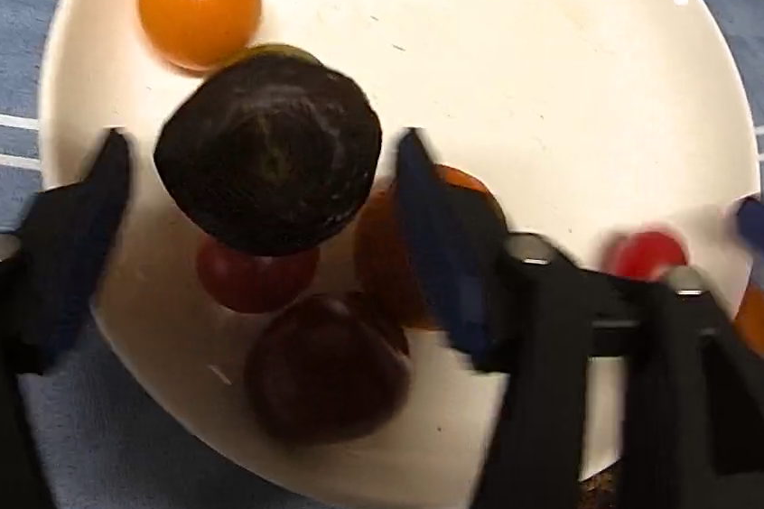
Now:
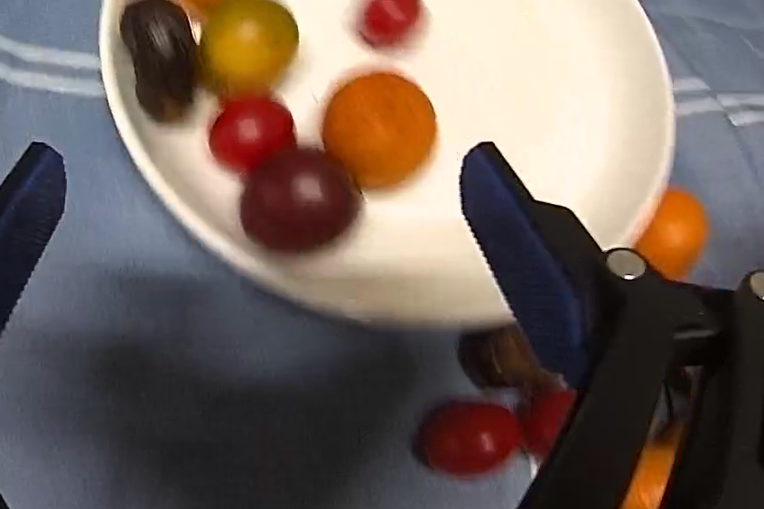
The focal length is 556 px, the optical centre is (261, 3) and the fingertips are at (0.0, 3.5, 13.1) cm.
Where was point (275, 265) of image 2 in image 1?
[279, 452]
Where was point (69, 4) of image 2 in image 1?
[7, 31]
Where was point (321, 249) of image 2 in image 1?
[350, 433]
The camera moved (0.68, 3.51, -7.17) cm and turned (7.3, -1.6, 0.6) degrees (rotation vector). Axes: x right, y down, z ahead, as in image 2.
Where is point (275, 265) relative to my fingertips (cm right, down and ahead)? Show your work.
In image 1: (279, 452)
Lens distortion: too large to triangulate
Depth by eye ≈ 15.3 cm
Right of the camera ≈ 0.4 cm
Down from the camera ≈ 7.8 cm
Offset = (right, down, depth) - fingertips = (0.4, 7.8, 15.3) - (0.0, 3.5, 13.1) = (0.4, 4.3, 2.2) cm
Would the fingertips close on that exact spot? no
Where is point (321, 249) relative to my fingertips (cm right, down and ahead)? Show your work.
In image 1: (350, 433)
Lens distortion: too large to triangulate
Depth by eye ≈ 16.0 cm
Right of the camera ≈ 1.8 cm
Down from the camera ≈ 7.6 cm
Offset = (right, down, depth) - fingertips = (1.8, 7.6, 16.0) - (0.0, 3.5, 13.1) = (1.8, 4.1, 2.9) cm
Would the fingertips close on that exact spot? no
